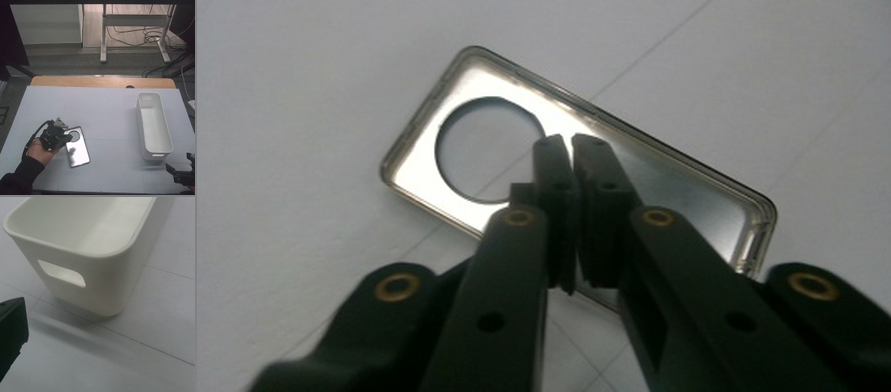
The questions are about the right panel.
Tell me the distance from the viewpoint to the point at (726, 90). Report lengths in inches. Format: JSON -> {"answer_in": 7.2}
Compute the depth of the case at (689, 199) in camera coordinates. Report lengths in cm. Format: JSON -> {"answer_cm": 16.8}
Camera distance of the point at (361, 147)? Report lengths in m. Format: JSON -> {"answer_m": 0.166}
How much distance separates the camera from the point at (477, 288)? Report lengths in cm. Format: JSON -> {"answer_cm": 6.0}
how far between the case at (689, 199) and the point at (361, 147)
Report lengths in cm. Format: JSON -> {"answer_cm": 15.6}
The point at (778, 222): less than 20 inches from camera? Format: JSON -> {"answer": true}
